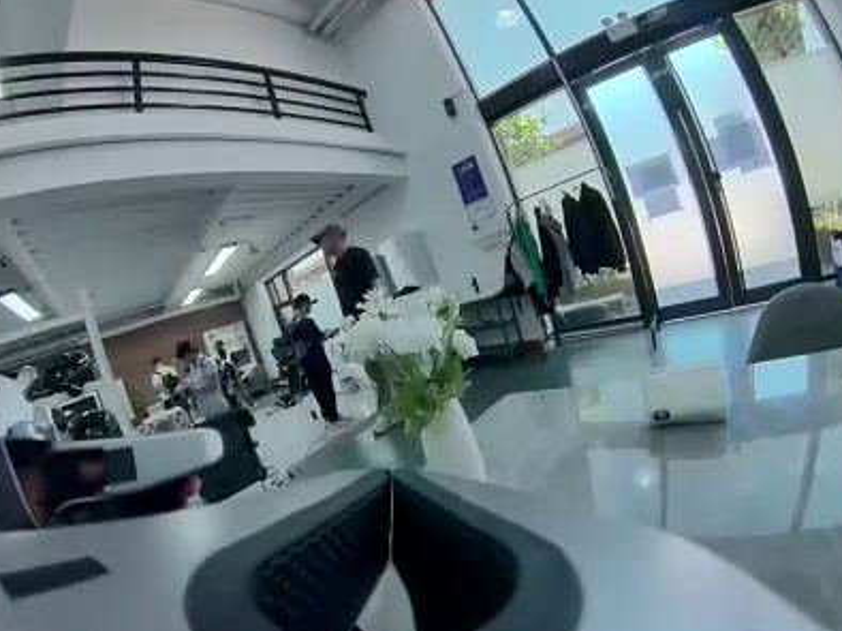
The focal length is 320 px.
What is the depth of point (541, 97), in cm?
279.2
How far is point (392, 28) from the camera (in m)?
3.309
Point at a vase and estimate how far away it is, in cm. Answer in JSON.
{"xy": [451, 452], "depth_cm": 39.4}
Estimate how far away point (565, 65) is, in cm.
249.3
